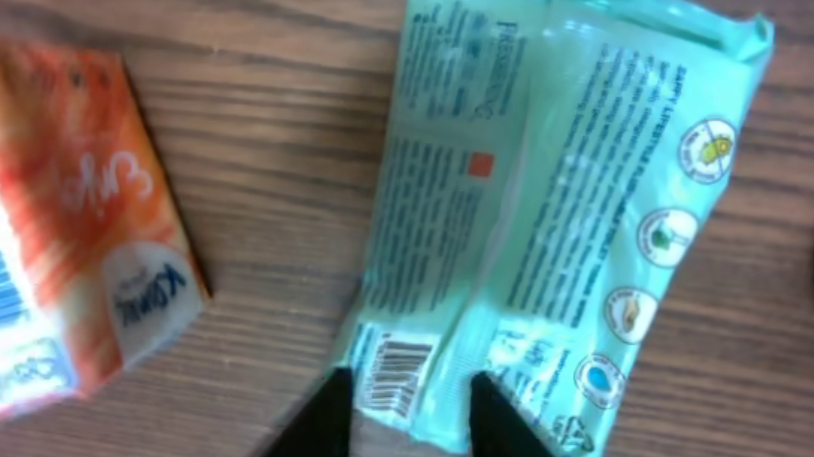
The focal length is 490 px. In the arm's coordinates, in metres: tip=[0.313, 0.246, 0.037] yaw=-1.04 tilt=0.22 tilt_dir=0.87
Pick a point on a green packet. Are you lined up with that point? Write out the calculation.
Green packet: at (577, 81)
Going straight down, the gripper lands at: (422, 338)
Gap right in the picture ~ 0.030 m
Gap up in the picture ~ 0.060 m
Picture right, in the arm's axes = (cos(yaw), sin(yaw)) = (cos(-1.04), sin(-1.04)) = (0.506, -0.862)
Picture up, in the arm's axes = (-sin(yaw), cos(yaw)) = (0.862, 0.506)
Move = gap right * picture right + gap up * picture up = 0.030 * (0.506, -0.862) + 0.060 * (0.862, 0.506) = (0.067, 0.005) m
Goal = tip + move = (0.313, 0.246) + (0.067, 0.005) = (0.380, 0.251) m
Length of the move = sqrt(0.067**2 + 0.005**2) = 0.067 m
Lined up (within 0.02 m)? 0.067 >= 0.02, so no
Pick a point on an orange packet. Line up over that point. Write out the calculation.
Orange packet: at (72, 283)
Going straight down, the gripper lands at: (422, 338)
Gap right in the picture ~ -0.069 m
Gap up in the picture ~ 0.020 m
Picture right, in the arm's axes = (cos(yaw), sin(yaw)) = (cos(-1.04), sin(-1.04)) = (0.506, -0.862)
Picture up, in the arm's axes = (-sin(yaw), cos(yaw)) = (0.862, 0.506)
Move = gap right * picture right + gap up * picture up = -0.069 * (0.506, -0.862) + 0.020 * (0.862, 0.506) = (-0.018, 0.070) m
Goal = tip + move = (0.313, 0.246) + (-0.018, 0.070) = (0.295, 0.316) m
Length of the move = sqrt((-0.018)**2 + 0.070**2) = 0.072 m
Lined up already (within 0.02 m)? 0.072 >= 0.02, so no
